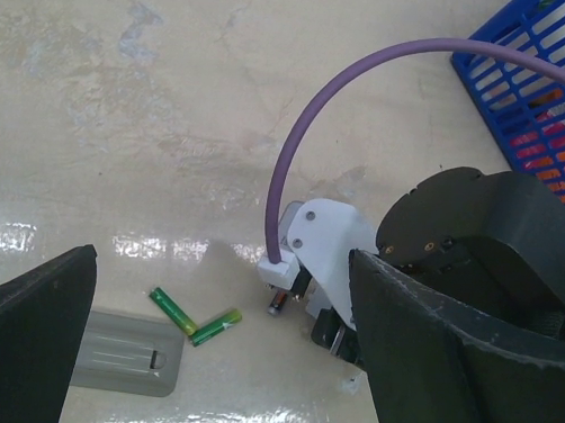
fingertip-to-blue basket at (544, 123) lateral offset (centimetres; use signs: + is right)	+31
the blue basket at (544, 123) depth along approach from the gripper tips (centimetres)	26
